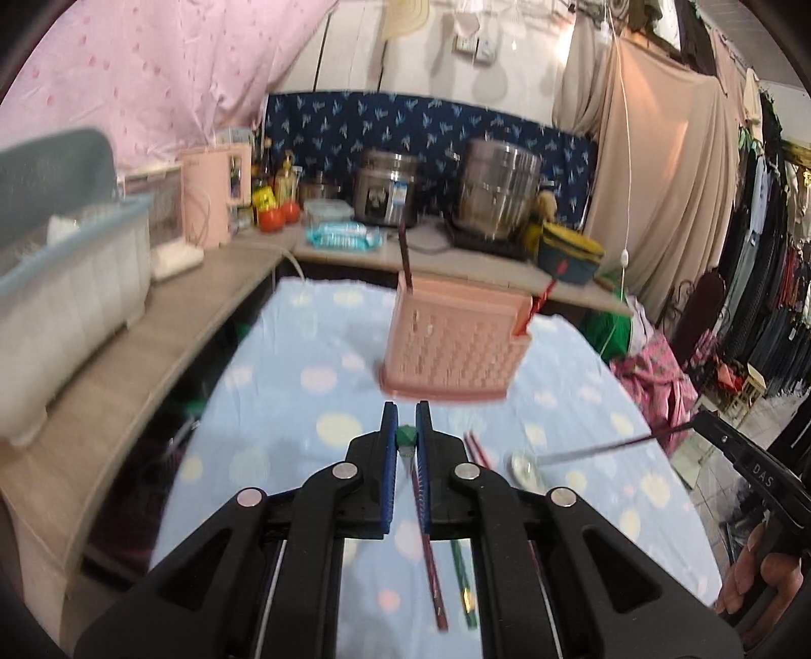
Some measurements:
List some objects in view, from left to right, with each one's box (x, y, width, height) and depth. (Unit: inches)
- red tomato: [258, 208, 28, 25], 32.2 in
- yellow bottle: [274, 150, 22, 56], 39.3 in
- red tomato: [281, 200, 20, 23], 35.8 in
- silver rice cooker: [354, 150, 65, 78], 36.9 in
- pink plastic basket: [380, 273, 153, 128], 14.3 in
- metal spoon: [509, 451, 39, 43], 13.0 in
- green plastic bag: [581, 311, 51, 53], 38.3 in

